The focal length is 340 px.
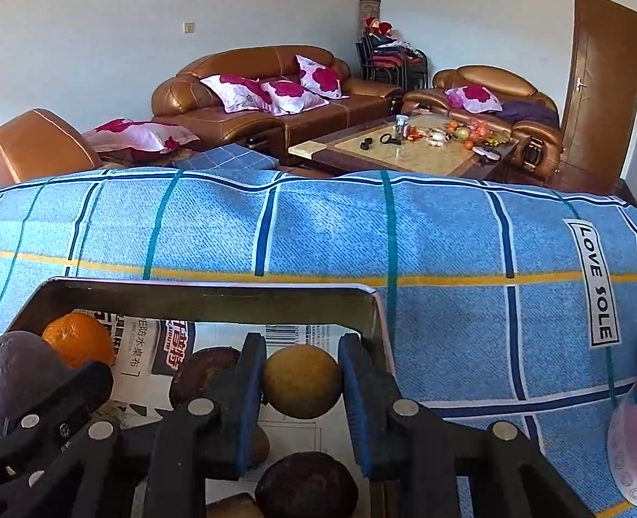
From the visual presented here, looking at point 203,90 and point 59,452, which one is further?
point 203,90

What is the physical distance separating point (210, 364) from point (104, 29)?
2.46m

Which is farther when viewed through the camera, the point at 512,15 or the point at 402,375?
the point at 512,15

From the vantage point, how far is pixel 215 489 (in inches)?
4.57

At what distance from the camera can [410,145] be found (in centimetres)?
144.4

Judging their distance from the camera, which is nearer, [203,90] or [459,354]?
[459,354]

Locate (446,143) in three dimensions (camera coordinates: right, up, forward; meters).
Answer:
(0.635, 0.564, 1.497)

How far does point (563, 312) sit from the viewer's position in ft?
0.56

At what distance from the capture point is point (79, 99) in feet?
5.21

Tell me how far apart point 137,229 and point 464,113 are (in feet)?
9.78

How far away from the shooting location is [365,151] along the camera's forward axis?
53.53 inches

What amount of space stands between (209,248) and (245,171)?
0.08m

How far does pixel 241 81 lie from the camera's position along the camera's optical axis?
194.3 centimetres

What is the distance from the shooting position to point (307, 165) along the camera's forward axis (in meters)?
1.34

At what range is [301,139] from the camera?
81.12 inches

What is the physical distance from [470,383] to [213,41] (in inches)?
113.20

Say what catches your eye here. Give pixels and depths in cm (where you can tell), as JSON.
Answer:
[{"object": "purple fruit", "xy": [14, 377]}, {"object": "tray", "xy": [208, 290], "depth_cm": 16.7}, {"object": "orange", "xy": [77, 337], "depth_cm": 13.7}, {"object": "small yellow-brown fruit", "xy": [302, 382], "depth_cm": 10.0}]

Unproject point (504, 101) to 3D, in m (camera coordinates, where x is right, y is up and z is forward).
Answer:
(1.841, 1.521, 2.632)
